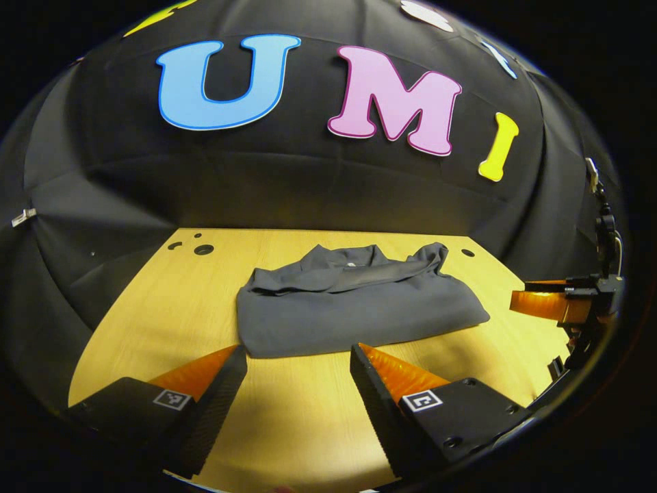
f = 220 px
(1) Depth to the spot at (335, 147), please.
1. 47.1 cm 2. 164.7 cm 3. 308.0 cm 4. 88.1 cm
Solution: 1
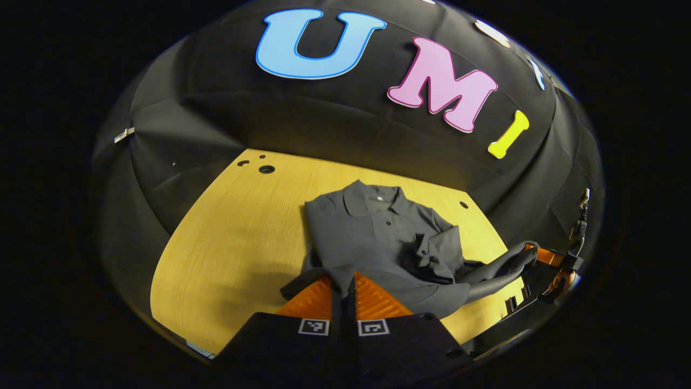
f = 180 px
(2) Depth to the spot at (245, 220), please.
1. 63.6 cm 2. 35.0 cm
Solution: 2
